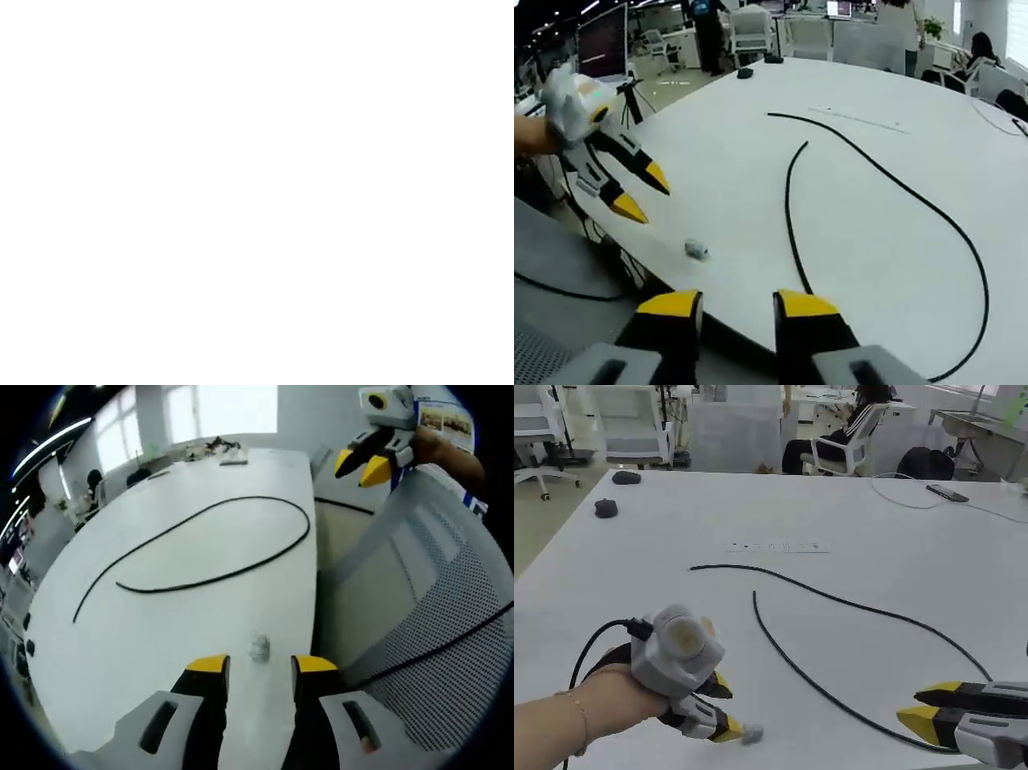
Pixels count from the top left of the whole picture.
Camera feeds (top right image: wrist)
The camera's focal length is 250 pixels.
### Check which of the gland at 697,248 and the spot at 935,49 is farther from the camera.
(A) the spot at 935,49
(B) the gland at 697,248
A

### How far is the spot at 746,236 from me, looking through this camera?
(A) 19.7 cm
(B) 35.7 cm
B

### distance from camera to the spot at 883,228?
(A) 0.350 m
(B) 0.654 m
A

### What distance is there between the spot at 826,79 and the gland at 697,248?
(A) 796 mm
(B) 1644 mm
A

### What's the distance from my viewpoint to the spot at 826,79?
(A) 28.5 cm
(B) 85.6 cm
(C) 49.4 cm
B

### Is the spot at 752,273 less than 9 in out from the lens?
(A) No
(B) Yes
A

